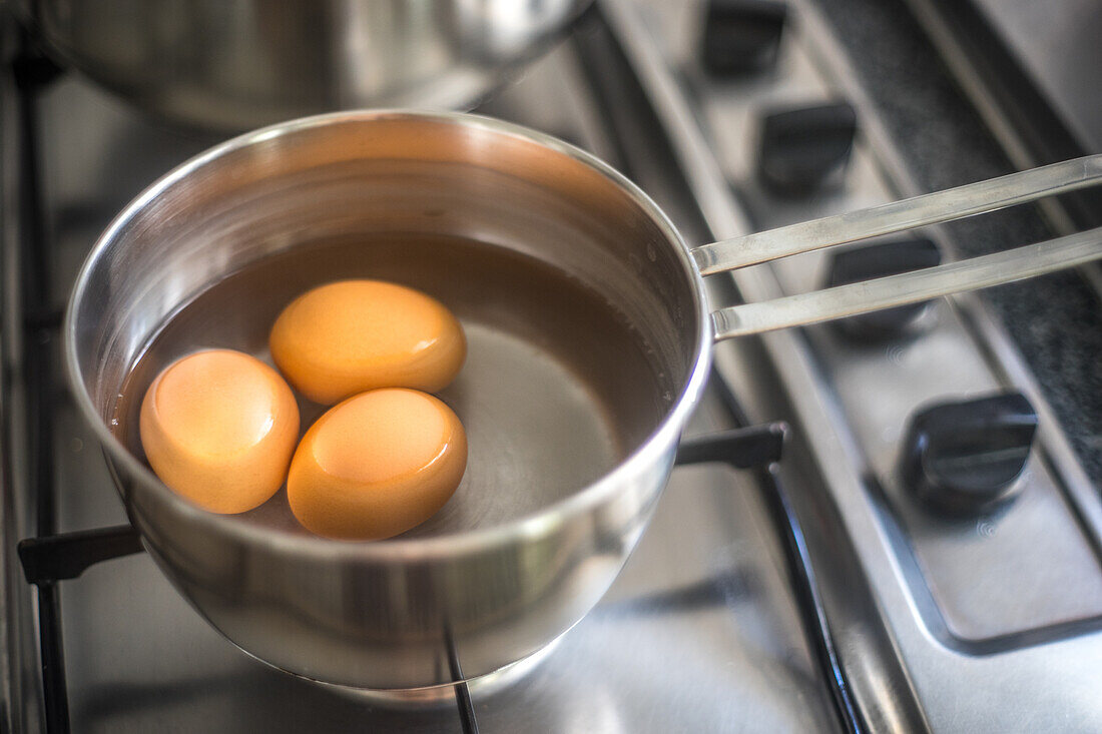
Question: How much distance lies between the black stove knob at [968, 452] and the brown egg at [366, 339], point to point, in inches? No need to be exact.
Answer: roughly 7 inches

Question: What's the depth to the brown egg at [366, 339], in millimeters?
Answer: About 461 millimeters from the camera.

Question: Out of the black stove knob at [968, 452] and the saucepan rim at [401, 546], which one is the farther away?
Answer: The black stove knob is the farther one.

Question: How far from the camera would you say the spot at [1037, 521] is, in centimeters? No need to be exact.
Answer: It's about 47 centimeters away.

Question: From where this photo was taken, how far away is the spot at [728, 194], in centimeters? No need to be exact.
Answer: About 55 centimeters.

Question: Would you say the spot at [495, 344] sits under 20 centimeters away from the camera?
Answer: no

